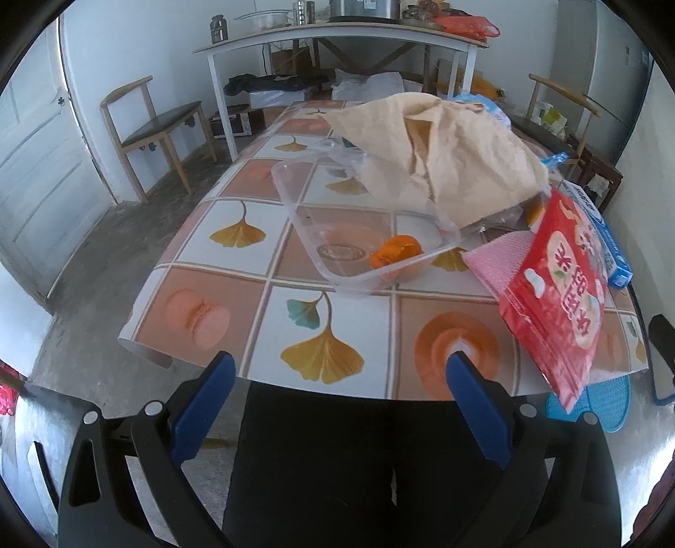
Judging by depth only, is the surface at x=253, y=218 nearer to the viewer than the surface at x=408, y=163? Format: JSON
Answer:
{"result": false}
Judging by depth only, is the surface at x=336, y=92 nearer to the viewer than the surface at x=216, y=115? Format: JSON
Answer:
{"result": true}
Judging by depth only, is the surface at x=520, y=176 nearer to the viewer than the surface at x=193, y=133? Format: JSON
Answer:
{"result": true}
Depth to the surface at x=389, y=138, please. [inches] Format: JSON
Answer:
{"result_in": 7}
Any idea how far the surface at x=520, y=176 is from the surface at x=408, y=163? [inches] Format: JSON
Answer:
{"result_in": 5}
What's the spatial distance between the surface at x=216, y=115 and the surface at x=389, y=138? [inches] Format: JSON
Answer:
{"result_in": 73}
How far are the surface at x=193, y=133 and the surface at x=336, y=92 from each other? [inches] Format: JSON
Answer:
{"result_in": 41}
